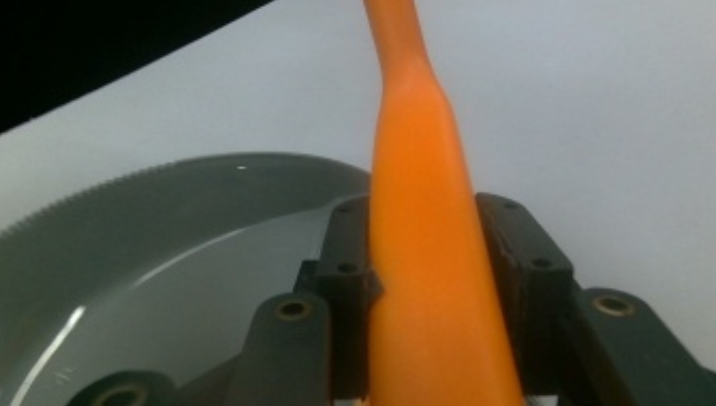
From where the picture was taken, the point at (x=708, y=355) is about twelve centimetres away.
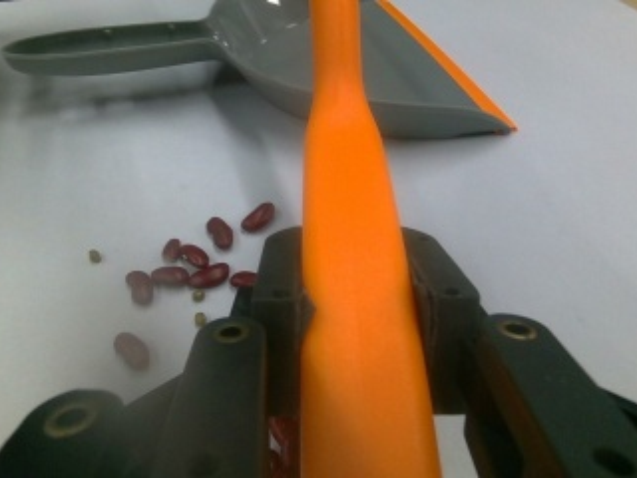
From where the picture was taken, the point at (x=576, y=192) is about twenty-one centimetres away.
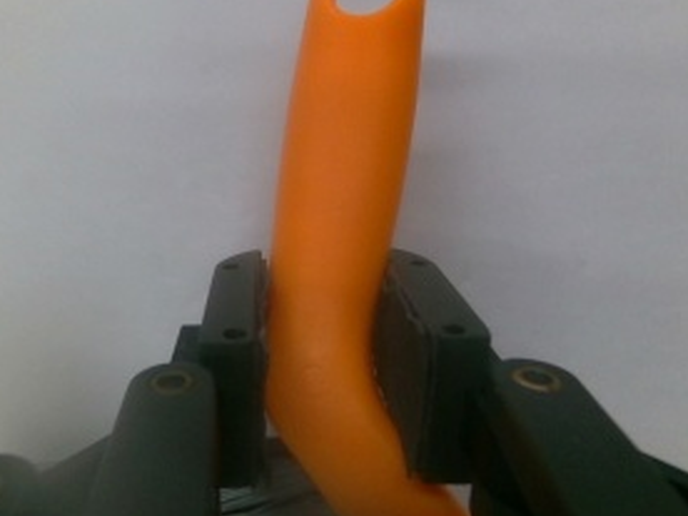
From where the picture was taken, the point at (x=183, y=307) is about thirteen centimetres away.
